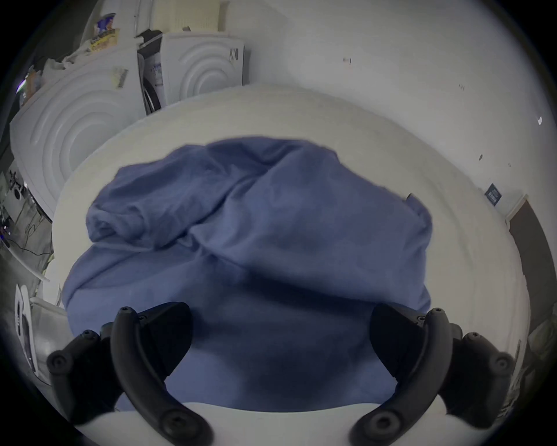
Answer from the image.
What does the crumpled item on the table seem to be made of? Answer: Soft woven fabric
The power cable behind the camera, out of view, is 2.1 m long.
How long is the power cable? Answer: The power cable is 2.1 m long.
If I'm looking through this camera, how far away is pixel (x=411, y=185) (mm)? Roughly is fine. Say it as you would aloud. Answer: Two hundred twenty-seven millimetres
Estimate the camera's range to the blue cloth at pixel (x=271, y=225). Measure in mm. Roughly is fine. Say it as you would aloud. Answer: One hundred twenty-four millimetres
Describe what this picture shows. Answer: A rumpled blue cloth lies partly folded on a pale table with rounded edges, with dark gripper fingers at the bottom, white chairs at the upper left and a light wall or floor behind.
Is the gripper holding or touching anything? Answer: The gripper's fingers are open and do not seem to be holding anything, though they are over or close to the blue cloth.
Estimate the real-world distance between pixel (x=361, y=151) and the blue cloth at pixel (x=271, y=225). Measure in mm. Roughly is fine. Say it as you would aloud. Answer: Two hundred fifty-two millimetres
